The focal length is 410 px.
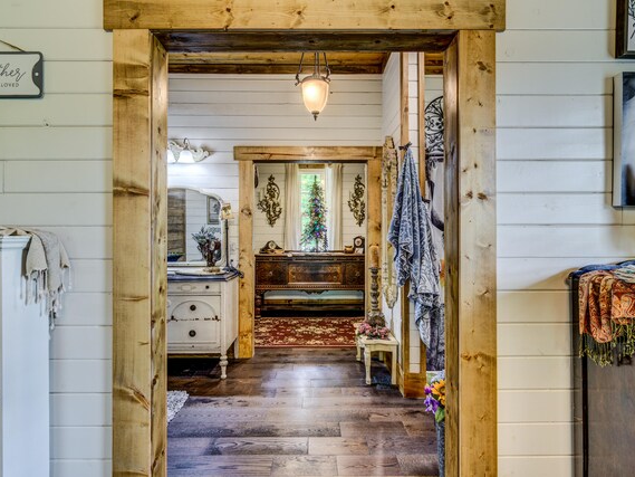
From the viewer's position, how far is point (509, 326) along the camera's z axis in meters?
1.56

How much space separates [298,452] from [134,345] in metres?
1.31

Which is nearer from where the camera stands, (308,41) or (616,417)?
(616,417)

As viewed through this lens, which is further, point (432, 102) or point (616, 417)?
point (432, 102)

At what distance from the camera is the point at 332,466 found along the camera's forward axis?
7.24 feet

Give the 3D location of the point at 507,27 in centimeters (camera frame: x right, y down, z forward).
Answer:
(72, -80, 156)

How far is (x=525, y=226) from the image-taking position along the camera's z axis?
1.56m

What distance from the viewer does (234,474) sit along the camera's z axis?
2.14 meters

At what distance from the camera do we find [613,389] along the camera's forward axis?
1351mm

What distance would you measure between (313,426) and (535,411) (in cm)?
151

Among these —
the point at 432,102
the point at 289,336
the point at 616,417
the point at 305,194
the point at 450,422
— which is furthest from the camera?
the point at 305,194

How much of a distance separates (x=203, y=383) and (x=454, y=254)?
2.71 metres

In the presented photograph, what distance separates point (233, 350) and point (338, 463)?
223 centimetres

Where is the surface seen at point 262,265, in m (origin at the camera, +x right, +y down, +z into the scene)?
(-0.84, 0.41, 6.26)

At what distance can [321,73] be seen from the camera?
13.8 feet

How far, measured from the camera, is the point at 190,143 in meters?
4.21

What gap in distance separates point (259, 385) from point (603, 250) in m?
2.70

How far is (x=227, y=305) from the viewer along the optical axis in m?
3.78

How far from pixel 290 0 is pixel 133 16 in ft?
1.93

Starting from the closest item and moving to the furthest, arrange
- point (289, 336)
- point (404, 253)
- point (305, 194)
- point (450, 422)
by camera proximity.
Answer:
1. point (450, 422)
2. point (404, 253)
3. point (289, 336)
4. point (305, 194)

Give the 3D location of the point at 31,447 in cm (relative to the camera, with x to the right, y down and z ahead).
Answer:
(-100, 73, 143)

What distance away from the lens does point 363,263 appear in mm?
6298

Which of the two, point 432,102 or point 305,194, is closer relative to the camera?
point 432,102
